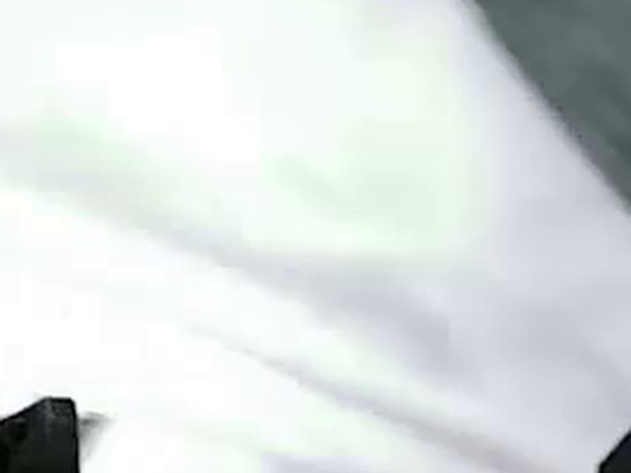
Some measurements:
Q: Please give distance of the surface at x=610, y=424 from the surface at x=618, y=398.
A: 7mm
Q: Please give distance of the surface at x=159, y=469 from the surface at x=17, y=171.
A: 83mm
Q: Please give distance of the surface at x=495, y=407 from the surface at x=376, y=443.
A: 31mm
